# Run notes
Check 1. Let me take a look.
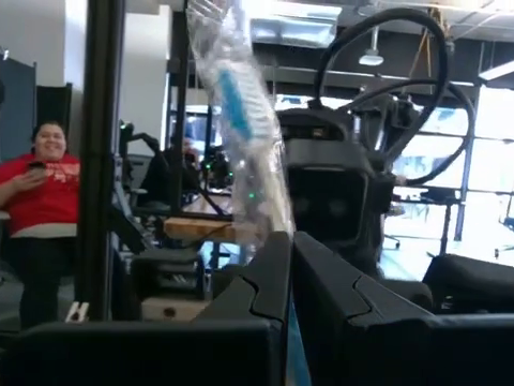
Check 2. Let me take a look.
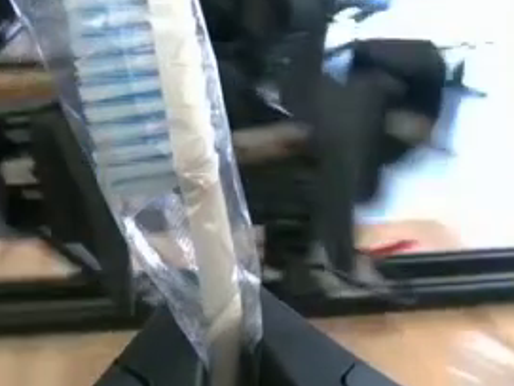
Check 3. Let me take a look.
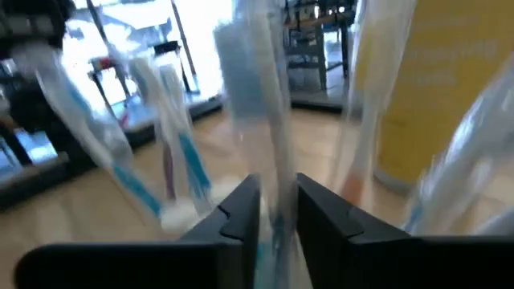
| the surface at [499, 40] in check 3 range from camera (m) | 0.18 |
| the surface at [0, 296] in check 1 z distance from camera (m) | 2.38 |
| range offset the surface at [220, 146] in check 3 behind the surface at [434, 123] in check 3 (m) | 0.23 |
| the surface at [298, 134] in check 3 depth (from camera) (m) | 0.43 |
